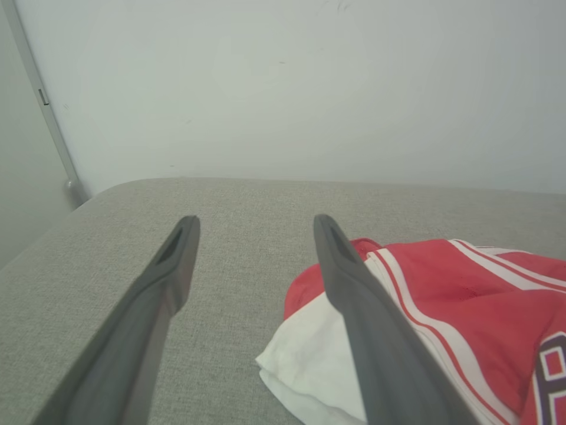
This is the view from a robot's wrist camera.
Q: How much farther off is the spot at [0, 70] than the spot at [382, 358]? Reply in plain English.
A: Just about 455 millimeters.
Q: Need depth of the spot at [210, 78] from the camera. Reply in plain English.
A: Maybe 589 millimeters.
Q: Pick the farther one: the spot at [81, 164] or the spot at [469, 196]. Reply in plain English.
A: My answer is the spot at [81, 164].
